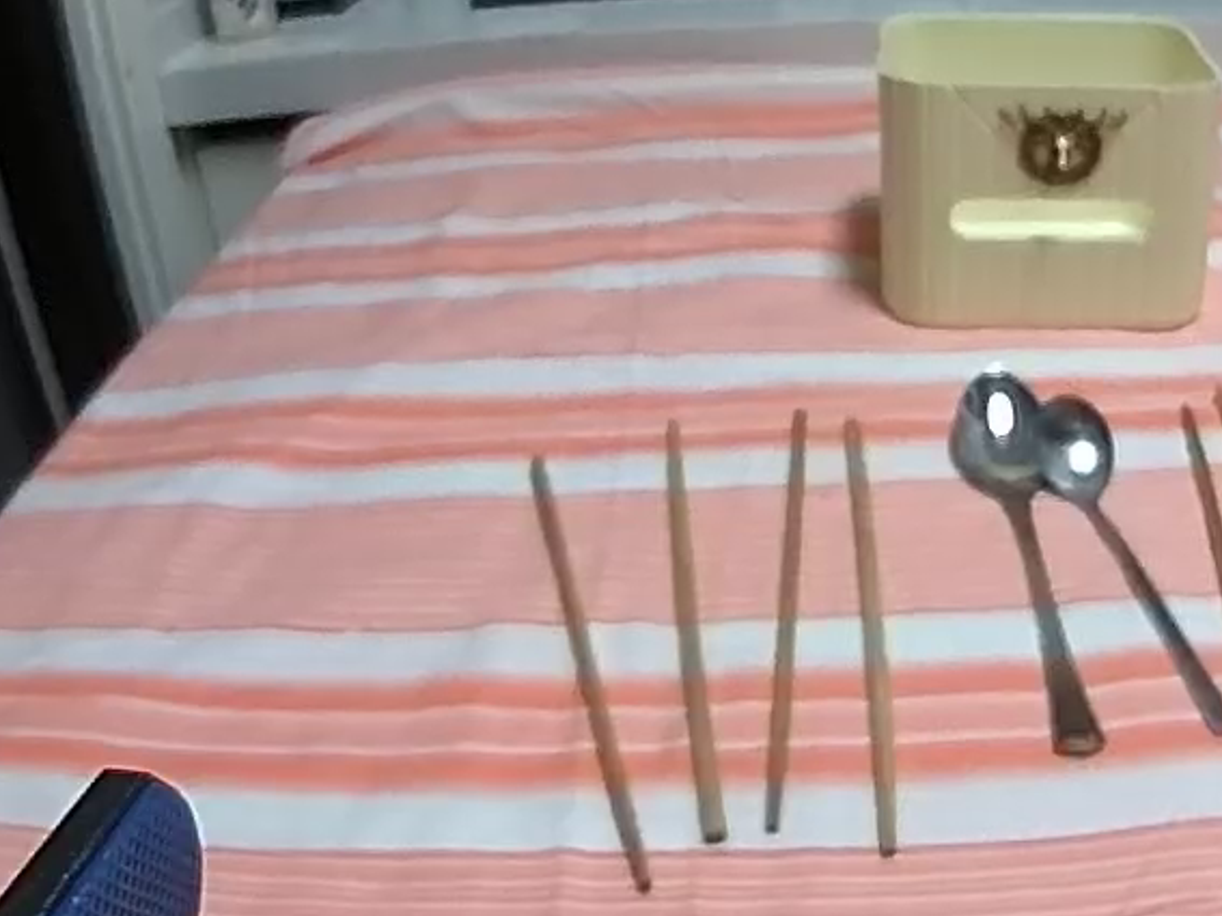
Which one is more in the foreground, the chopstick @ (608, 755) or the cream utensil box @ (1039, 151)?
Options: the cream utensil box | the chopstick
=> the chopstick
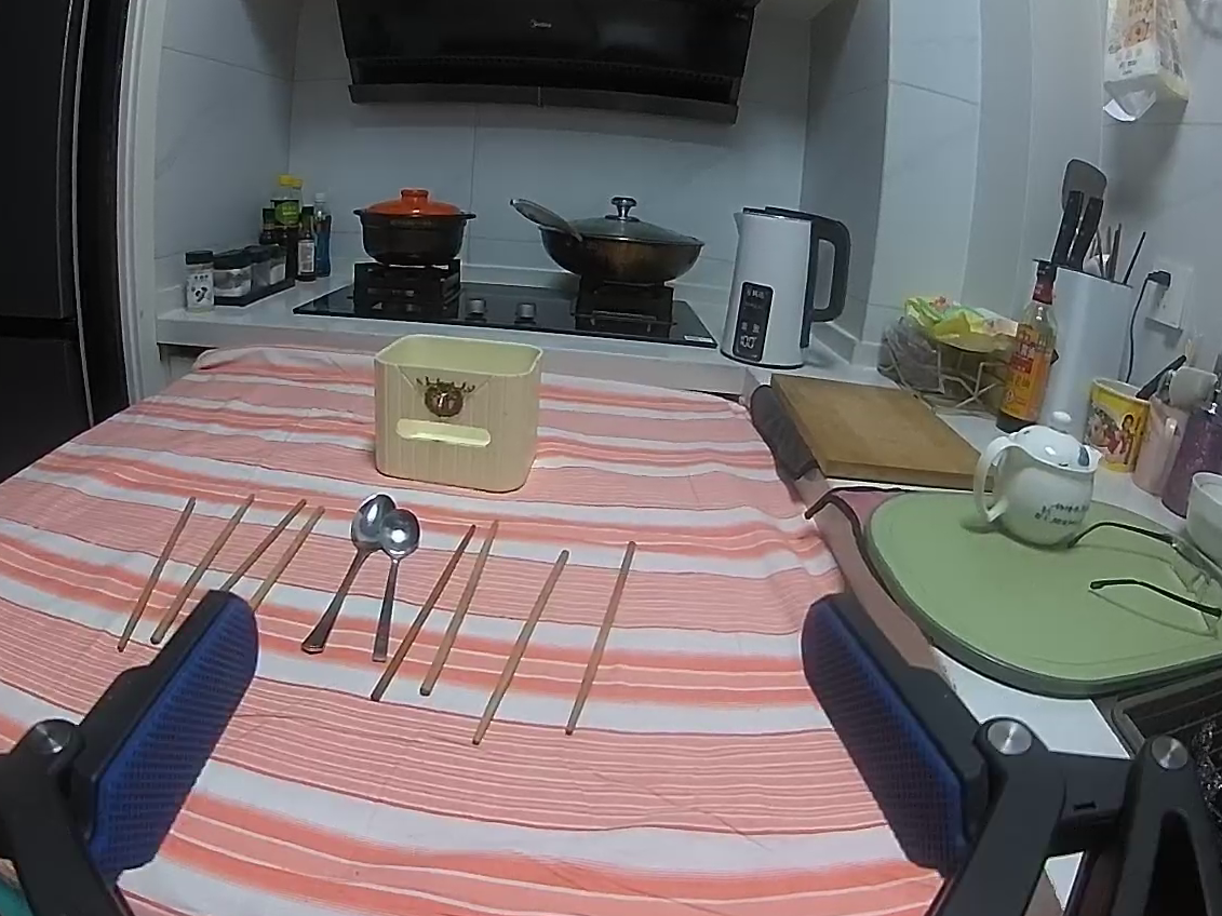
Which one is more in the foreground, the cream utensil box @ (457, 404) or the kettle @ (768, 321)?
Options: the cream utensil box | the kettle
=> the cream utensil box
